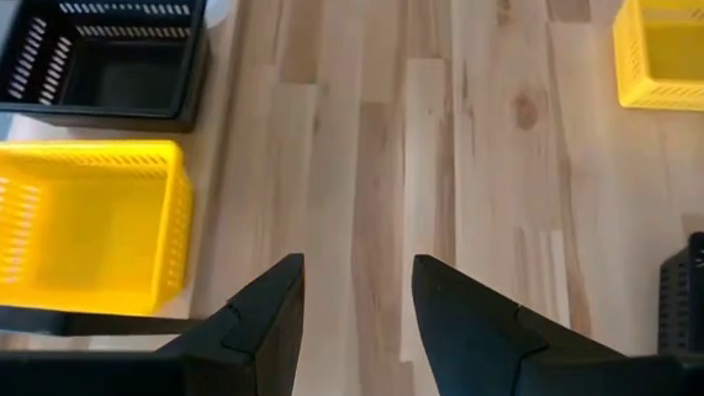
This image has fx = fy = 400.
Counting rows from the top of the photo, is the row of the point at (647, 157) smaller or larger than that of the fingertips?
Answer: smaller
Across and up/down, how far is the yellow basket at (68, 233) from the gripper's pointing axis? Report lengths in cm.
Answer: 23.8 left; 8.6 down
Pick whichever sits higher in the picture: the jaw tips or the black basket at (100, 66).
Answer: the black basket at (100, 66)
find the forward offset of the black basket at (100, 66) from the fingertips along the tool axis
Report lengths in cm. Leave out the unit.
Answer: 33.3
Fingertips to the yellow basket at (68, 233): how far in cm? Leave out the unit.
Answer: 33.4
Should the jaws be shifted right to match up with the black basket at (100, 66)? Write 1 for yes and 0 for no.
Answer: 0
